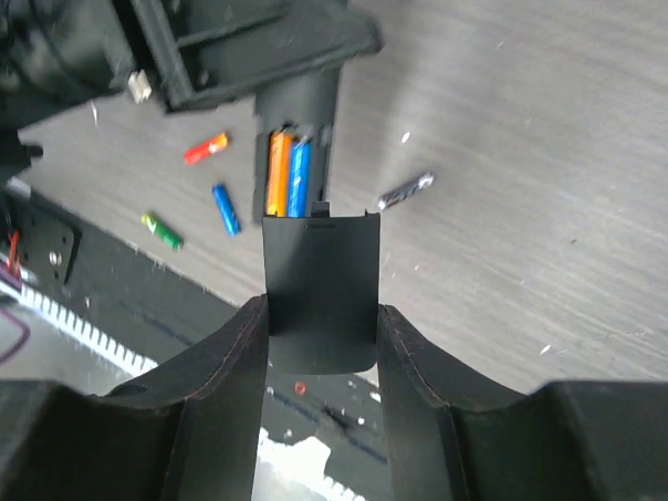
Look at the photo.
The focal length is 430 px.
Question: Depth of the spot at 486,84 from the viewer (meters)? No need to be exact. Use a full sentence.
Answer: From the lens, the spot at 486,84 is about 0.29 m away.

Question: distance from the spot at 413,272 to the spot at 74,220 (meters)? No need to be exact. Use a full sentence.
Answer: The actual distance between the spot at 413,272 and the spot at 74,220 is close to 0.33 m.

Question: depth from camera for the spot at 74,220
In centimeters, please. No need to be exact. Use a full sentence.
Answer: The z-distance from the camera to the spot at 74,220 is 41 cm.

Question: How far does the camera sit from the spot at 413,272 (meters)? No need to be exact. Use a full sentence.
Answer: The spot at 413,272 lies at roughly 0.33 m from the camera.

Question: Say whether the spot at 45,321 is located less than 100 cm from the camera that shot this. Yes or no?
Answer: yes

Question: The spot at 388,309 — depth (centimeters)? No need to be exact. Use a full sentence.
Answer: The camera is separated from the spot at 388,309 by 13 cm.

